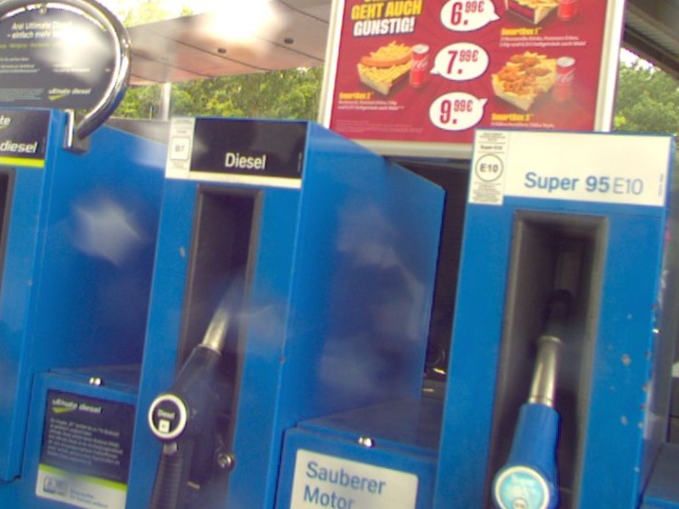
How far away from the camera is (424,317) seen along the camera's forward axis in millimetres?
1714

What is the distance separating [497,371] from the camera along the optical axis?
2.39m

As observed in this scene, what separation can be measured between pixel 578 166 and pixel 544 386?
1141 millimetres

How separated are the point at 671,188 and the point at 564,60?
0.26 m

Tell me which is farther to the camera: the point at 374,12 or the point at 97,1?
the point at 374,12

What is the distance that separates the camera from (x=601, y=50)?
4.13 feet

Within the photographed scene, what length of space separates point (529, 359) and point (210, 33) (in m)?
12.0

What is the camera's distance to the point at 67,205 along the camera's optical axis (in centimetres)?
132

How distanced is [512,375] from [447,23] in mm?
1223

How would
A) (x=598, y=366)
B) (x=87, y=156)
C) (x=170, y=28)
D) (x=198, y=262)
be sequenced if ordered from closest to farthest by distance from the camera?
1. (x=87, y=156)
2. (x=198, y=262)
3. (x=598, y=366)
4. (x=170, y=28)

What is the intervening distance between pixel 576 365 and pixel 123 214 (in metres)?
1.31

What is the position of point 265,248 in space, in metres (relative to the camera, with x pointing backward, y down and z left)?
(-1.28, -0.01, 0.10)

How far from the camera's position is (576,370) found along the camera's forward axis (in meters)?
2.37

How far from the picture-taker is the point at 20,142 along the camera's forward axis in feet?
4.27

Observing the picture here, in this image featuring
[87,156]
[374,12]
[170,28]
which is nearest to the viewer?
[87,156]

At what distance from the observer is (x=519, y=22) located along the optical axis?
4.40 ft

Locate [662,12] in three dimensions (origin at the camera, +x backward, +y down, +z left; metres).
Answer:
(-1.23, -0.28, -0.38)

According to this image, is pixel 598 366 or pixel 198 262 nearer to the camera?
pixel 198 262

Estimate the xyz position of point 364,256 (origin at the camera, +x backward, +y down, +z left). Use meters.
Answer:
(-1.35, 0.00, -0.03)

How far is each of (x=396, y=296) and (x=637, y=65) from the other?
479 millimetres

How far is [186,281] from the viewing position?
1640 mm

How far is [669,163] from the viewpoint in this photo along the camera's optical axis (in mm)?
1155

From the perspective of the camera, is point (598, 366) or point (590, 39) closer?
point (590, 39)
